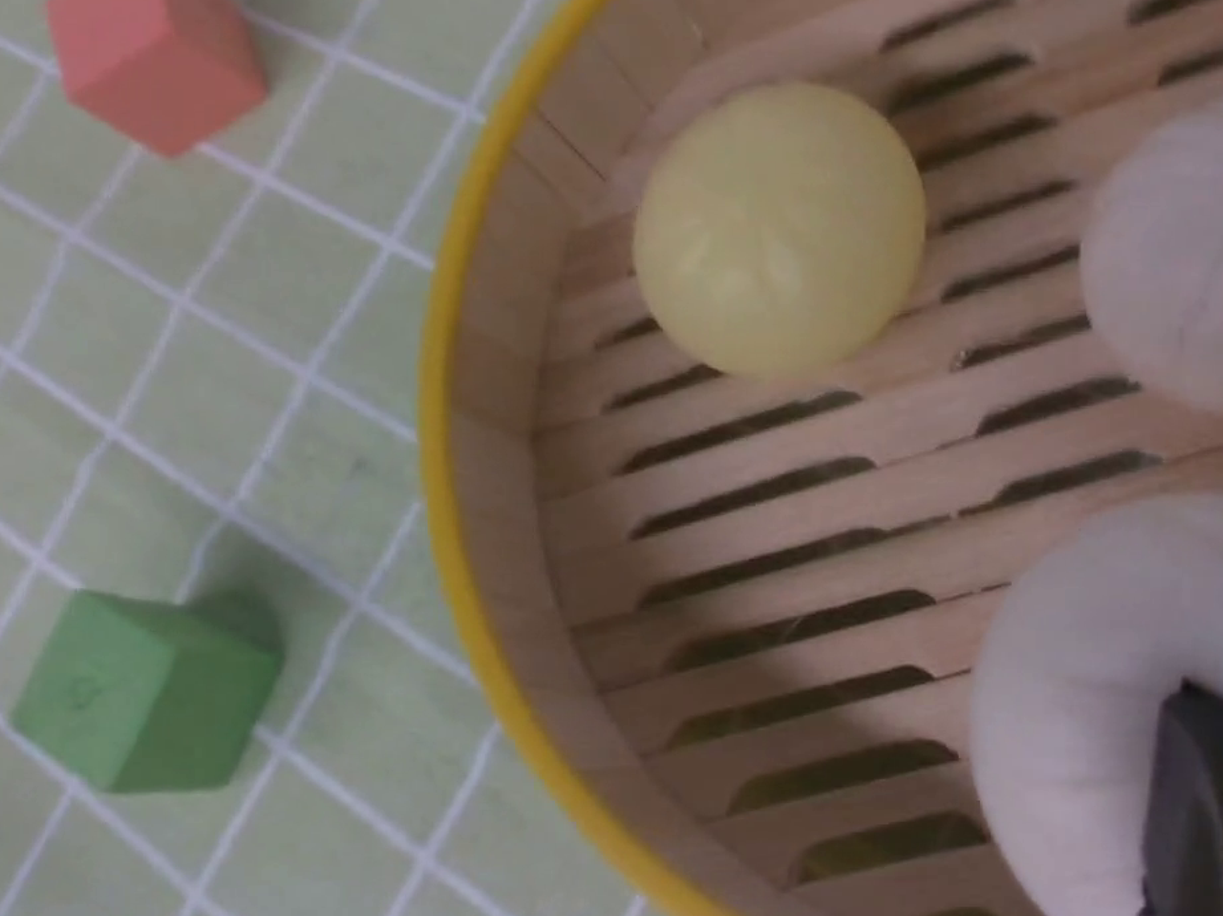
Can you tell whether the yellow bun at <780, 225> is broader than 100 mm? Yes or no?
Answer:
No
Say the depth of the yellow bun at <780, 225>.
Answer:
21.0 cm
